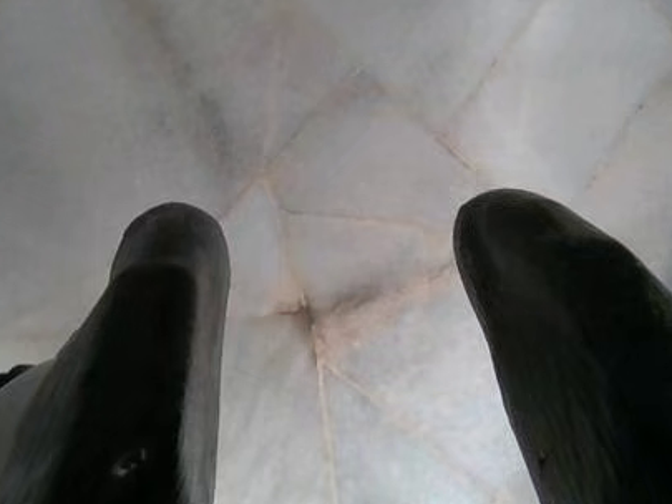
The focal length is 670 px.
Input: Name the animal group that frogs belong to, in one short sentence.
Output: Frogs are amphibians.
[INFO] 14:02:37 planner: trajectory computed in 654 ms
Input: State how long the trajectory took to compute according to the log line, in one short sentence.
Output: The trajectory took 654 ms to compute.
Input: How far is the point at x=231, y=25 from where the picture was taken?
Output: Depth: 0.622 meters.
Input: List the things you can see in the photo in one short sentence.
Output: Two dark gripper fingers and a pale grey, marble-like surface with brownish veins are in view.
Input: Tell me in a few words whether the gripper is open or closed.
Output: It is open.
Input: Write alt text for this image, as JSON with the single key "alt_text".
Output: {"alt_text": "Two dark gripper fingers spread apart in front of a pale grey, marble-like surface with brownish veins."}
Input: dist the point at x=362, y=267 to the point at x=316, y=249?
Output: Around 0.048 meters, point to point.
